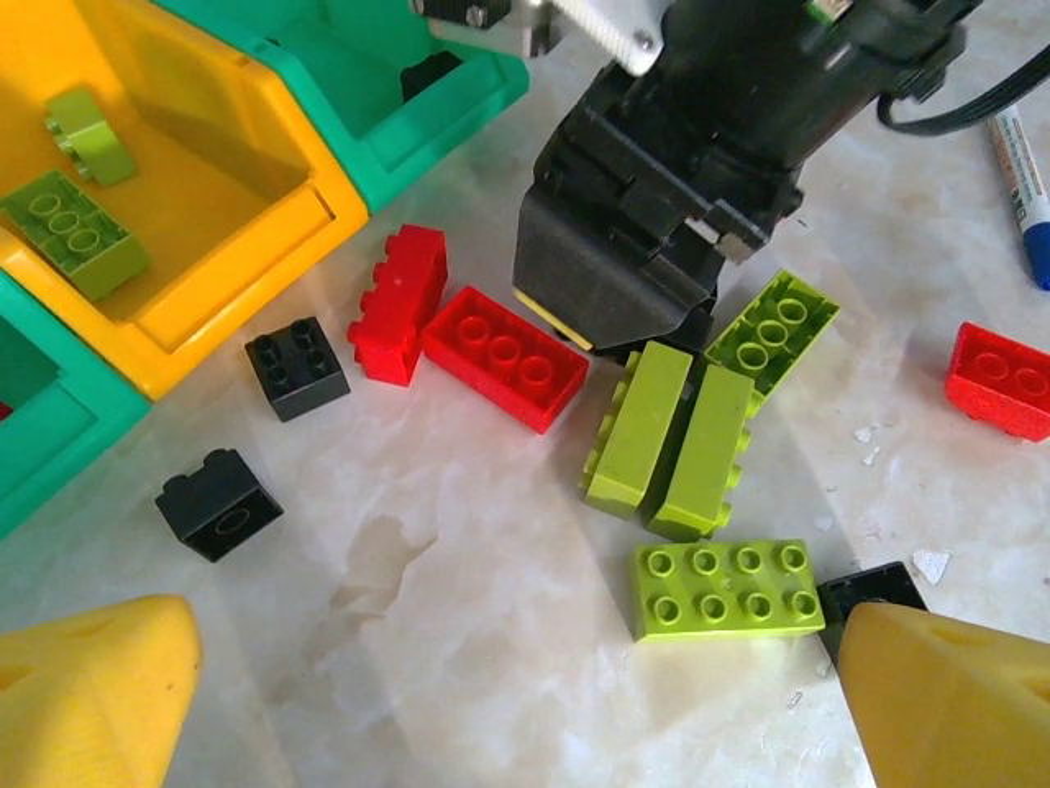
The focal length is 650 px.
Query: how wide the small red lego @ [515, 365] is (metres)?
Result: For the small red lego @ [515, 365], the width is 0.036 m.
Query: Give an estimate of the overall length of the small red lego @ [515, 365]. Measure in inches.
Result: Lengthwise, the small red lego @ [515, 365] comes in at around 2.6 in.
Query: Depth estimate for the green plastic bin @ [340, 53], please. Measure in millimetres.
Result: Relative to the camera, the green plastic bin @ [340, 53] sits at a depth of 382 mm.
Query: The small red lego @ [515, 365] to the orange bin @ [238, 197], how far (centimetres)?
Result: The straight-line distance between the small red lego @ [515, 365] and the orange bin @ [238, 197] is 17.5 cm.
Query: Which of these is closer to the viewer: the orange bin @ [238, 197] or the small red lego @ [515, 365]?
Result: Of the orange bin @ [238, 197] and the small red lego @ [515, 365], the shallower in depth is the small red lego.
